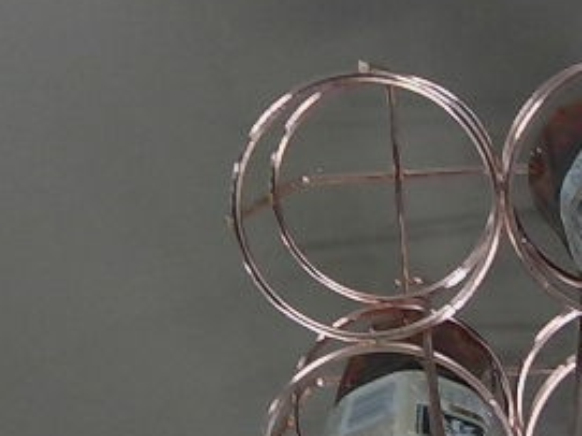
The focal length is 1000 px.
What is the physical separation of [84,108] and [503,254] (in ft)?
0.694

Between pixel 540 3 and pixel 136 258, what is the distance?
8.89 inches

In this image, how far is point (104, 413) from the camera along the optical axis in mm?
503

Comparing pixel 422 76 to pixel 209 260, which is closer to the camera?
pixel 422 76

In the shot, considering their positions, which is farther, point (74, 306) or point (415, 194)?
point (74, 306)

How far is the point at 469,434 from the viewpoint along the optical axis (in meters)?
0.315

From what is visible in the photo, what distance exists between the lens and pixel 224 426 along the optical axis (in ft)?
1.605

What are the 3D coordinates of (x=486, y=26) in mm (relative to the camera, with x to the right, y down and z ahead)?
(89, -88, 451)

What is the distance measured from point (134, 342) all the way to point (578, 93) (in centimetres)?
24.2

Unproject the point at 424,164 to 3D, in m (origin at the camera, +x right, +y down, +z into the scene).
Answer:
(0.062, -0.025, 0.461)

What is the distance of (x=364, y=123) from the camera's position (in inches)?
18.38

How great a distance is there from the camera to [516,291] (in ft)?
1.486

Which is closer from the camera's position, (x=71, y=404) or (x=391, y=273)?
(x=391, y=273)

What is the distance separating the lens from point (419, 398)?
1.078 ft

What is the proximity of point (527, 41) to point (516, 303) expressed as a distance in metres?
0.121

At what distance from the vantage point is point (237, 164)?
18.70 inches

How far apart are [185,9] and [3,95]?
3.89 inches

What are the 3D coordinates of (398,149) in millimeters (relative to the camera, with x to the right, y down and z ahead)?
(50, -32, 463)

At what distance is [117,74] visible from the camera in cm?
49.4

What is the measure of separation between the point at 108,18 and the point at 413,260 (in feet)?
0.608

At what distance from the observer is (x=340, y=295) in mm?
472
